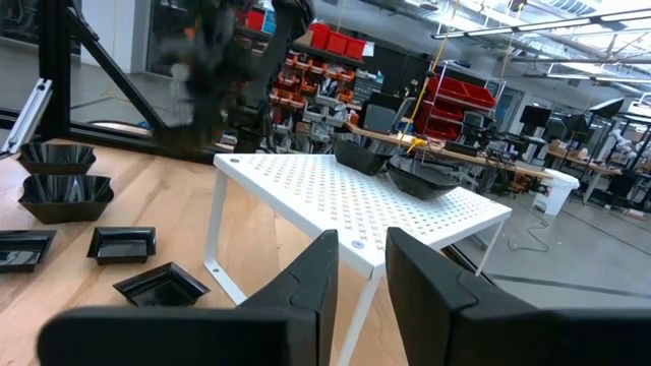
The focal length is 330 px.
**my fingertips and the glossy black wavy-edged mini plate @ (23, 243), less than 20 cm apart? True or false?**
false

